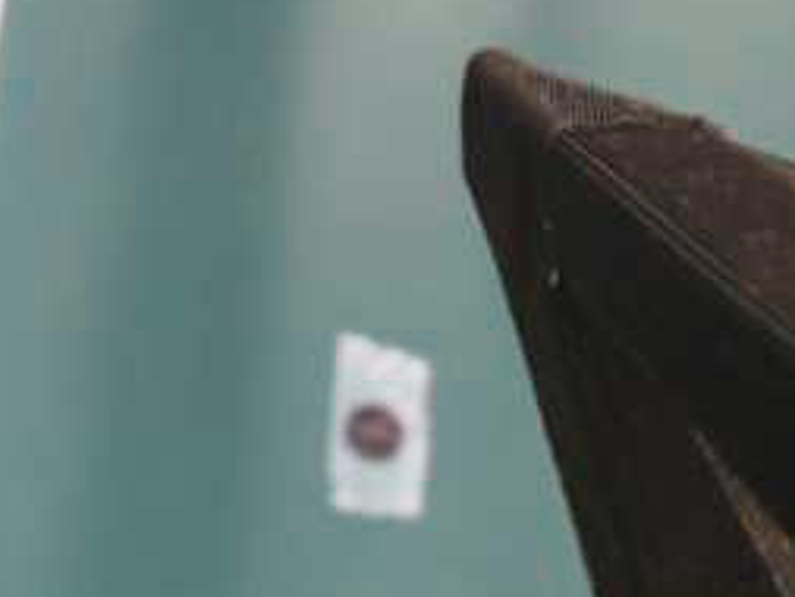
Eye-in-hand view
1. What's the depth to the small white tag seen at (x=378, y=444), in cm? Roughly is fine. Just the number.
35
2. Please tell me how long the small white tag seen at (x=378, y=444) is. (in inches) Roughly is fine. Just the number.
1
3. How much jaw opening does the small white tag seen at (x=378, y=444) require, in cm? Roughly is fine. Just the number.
2
